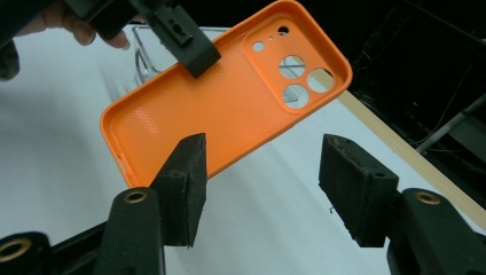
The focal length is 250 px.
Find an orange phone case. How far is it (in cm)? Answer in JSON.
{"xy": [232, 104], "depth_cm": 16.1}
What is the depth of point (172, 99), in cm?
16.5
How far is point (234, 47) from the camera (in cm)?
16.8
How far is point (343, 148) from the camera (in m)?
0.09
